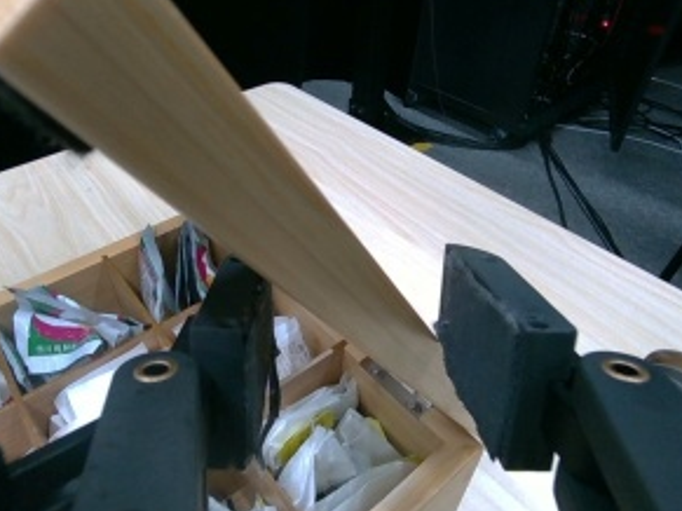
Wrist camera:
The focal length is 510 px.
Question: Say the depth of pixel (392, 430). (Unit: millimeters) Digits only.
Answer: 250

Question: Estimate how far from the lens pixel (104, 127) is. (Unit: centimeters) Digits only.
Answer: 4.6

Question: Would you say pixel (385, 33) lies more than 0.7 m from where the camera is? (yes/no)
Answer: Yes.

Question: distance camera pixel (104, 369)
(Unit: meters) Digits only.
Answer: 0.247

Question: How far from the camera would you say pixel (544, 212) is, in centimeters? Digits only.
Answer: 155.1

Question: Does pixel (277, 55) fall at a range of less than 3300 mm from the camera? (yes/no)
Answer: Yes.

